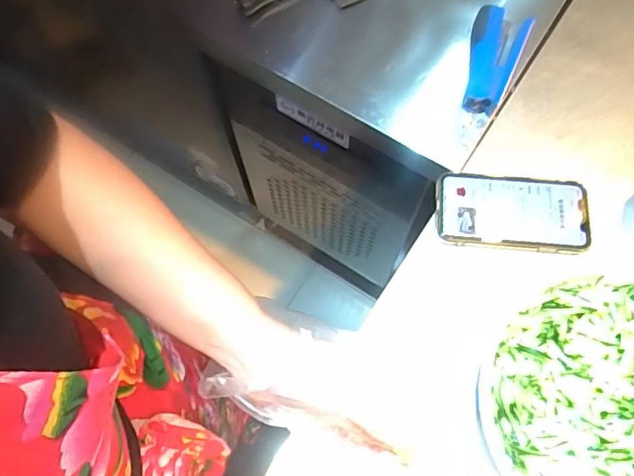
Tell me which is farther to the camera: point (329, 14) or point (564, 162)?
point (329, 14)

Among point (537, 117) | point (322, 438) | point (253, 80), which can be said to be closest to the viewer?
point (322, 438)

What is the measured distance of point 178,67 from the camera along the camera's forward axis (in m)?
0.73

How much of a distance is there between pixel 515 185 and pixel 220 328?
1.165ft

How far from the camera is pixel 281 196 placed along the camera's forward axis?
1.02 meters

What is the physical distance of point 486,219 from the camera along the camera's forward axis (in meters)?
0.53

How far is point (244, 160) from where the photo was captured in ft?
3.23

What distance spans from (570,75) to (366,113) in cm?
24.3

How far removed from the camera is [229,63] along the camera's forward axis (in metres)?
0.63

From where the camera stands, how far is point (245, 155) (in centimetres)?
95.0

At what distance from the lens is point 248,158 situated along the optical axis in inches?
37.49

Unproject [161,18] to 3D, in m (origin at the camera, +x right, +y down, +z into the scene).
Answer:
(-0.197, -0.278, 0.666)

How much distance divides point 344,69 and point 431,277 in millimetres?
253

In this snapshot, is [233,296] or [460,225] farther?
[460,225]

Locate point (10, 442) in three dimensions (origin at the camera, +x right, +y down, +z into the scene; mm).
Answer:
(-106, 71, 182)

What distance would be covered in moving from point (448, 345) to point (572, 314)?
0.11 metres

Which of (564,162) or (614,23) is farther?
(614,23)

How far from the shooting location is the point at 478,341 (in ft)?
1.60

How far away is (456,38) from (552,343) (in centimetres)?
35.5

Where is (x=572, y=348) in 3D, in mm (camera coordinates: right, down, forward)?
(218, 94, 447)

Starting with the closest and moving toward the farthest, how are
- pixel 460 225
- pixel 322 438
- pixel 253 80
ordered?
1. pixel 322 438
2. pixel 460 225
3. pixel 253 80

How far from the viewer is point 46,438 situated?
7.68 inches

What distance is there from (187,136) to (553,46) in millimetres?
664
